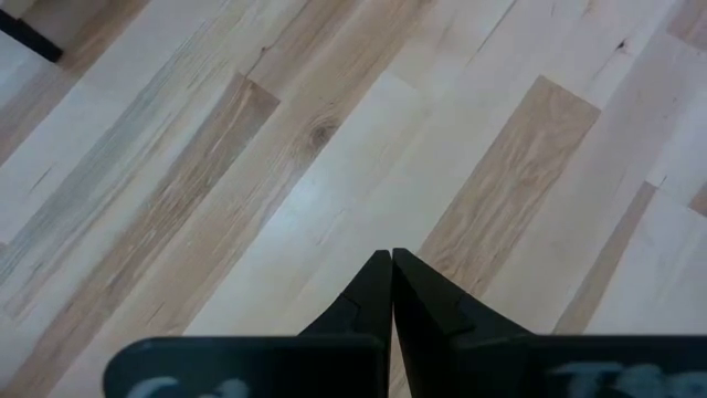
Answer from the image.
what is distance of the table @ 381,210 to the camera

Roughly 22.5 cm.

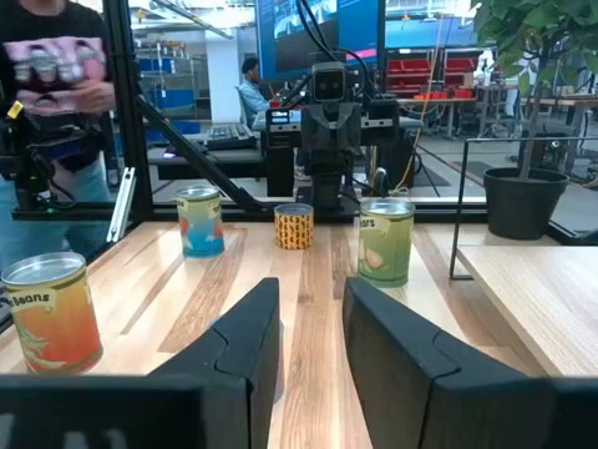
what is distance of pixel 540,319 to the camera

Roughly 38.4 cm.

